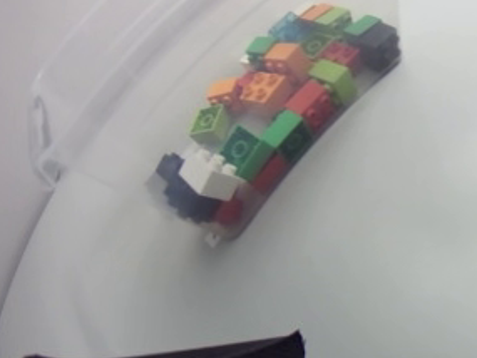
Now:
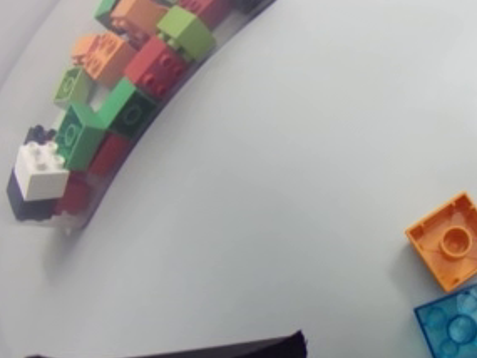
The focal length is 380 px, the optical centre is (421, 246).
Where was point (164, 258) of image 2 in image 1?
[336, 253]
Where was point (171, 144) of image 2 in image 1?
[330, 167]
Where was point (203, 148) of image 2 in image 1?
[363, 168]
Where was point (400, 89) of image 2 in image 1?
out of view
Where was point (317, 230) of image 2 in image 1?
[474, 216]
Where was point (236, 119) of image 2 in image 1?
[390, 146]
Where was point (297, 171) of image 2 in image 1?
[450, 178]
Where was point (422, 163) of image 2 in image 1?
out of view
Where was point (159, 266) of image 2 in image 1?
[331, 260]
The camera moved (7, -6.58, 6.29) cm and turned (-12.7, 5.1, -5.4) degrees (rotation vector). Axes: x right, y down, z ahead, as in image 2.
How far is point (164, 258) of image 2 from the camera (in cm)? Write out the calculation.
Match in image 1: (336, 253)
Lens distortion: too large to triangulate
Estimated depth ≈ 18.5 cm
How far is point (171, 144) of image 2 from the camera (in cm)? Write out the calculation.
Match in image 1: (330, 167)
Lens distortion: too large to triangulate
Estimated depth ≈ 19.4 cm
